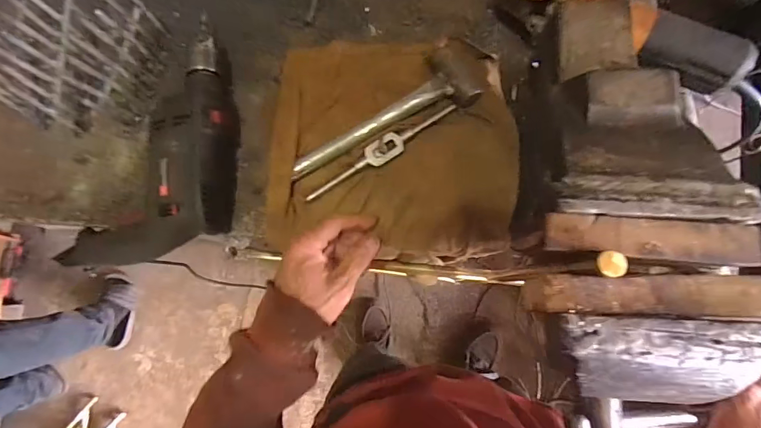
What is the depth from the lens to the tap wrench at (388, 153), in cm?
47.1
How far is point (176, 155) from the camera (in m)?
0.43
